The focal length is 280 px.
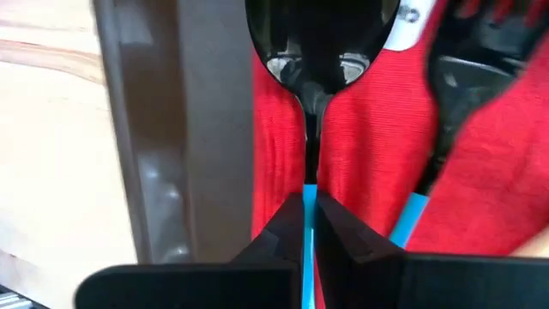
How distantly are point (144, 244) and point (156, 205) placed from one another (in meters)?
0.034

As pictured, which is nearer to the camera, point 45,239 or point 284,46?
point 284,46

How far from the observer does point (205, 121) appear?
118 millimetres

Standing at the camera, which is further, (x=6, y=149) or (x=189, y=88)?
(x=6, y=149)

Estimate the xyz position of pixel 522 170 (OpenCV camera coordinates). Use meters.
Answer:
(0.076, 0.005, 0.087)

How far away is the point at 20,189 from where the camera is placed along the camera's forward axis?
19.6 cm

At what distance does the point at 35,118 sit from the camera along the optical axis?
162 mm

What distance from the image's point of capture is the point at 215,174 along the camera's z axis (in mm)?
126

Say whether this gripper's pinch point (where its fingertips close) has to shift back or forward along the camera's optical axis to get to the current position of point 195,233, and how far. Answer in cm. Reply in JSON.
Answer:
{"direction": "forward", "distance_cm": 3.5}

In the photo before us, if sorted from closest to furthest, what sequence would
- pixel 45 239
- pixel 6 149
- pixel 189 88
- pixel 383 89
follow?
1. pixel 383 89
2. pixel 189 88
3. pixel 6 149
4. pixel 45 239

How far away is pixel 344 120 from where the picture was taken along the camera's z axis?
99mm

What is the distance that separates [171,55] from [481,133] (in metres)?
0.115

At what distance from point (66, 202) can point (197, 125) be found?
130 millimetres

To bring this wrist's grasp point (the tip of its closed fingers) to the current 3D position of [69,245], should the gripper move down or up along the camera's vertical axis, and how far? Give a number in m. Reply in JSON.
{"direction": "down", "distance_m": 0.046}

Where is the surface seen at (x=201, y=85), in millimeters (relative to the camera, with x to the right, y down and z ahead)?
(-32, -28, 112)

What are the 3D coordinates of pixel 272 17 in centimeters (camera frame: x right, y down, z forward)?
(-0.2, -4.2, 8.5)

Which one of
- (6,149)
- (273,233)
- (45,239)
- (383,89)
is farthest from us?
(45,239)

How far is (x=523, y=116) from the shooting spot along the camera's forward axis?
0.082 meters

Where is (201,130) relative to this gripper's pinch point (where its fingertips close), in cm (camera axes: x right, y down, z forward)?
(-4.4, -2.9, 1.1)

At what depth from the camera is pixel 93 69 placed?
133 millimetres

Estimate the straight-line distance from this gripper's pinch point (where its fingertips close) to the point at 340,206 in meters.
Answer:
0.022

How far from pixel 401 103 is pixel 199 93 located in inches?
3.01

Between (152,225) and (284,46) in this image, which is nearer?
(284,46)

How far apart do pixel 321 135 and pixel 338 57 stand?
28 millimetres

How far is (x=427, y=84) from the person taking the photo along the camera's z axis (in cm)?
8.7

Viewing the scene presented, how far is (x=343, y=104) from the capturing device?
97 millimetres

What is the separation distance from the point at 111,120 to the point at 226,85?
73mm
